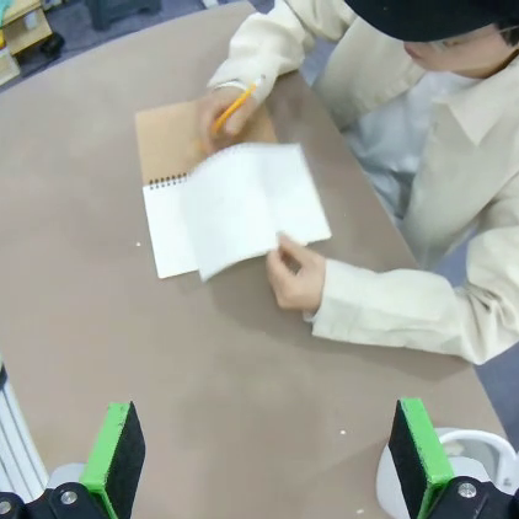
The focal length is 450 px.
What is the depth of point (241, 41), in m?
0.593
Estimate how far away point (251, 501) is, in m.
0.530
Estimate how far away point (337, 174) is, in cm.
64.8
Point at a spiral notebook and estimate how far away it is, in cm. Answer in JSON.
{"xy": [219, 209], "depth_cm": 59.3}
